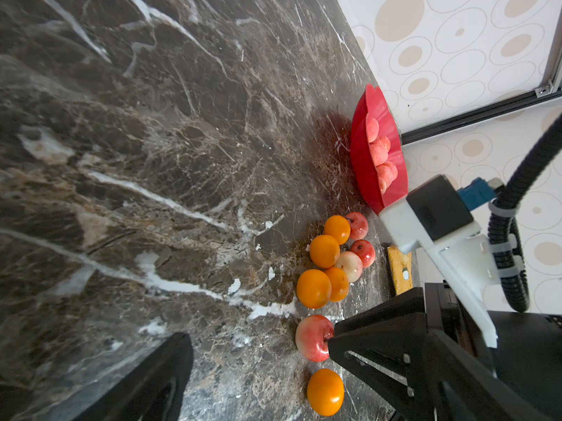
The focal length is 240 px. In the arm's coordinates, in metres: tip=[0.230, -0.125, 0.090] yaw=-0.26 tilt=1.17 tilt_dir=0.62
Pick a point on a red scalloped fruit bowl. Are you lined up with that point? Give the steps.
Red scalloped fruit bowl: pixel (364, 162)
Spot straight below the gripper: (188, 327)
Error right in the picture: about 0.219 m
Error up in the picture: about 0.187 m
Picture right, in the arm's axes = (cos(yaw), sin(yaw)) = (cos(-0.26), sin(-0.26)) = (0.966, -0.257)
Picture up, in the arm's axes = (-sin(yaw), cos(yaw)) = (0.257, 0.966)
Move = error right * picture right + error up * picture up = 0.219 * (0.966, -0.257) + 0.187 * (0.257, 0.966) = (0.260, 0.124) m
New position = tip + move = (0.230, -0.125) + (0.260, 0.124) = (0.490, -0.001) m
Distance to move = sqrt(0.260^2 + 0.124^2) = 0.288 m
Lined up (within 0.02 m)? 0.288 >= 0.02, so no
